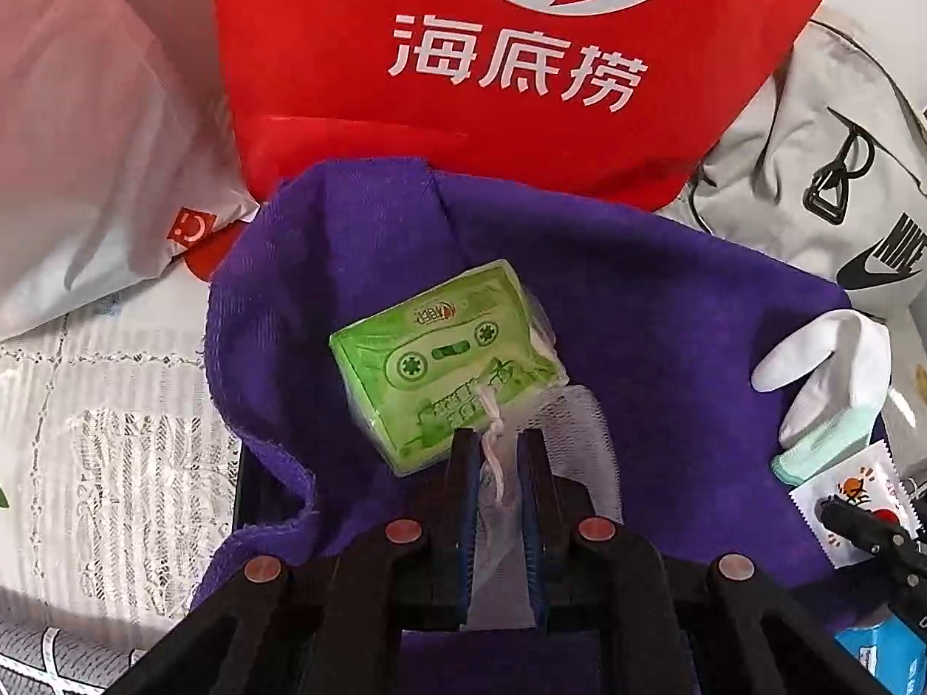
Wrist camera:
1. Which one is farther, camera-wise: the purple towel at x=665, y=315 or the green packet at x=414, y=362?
The purple towel
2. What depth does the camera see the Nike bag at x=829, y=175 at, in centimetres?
20.6 centimetres
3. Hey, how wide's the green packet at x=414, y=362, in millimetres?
50 millimetres
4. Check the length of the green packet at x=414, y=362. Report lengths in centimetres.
7.3 centimetres
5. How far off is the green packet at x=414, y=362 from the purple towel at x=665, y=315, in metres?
0.136 metres
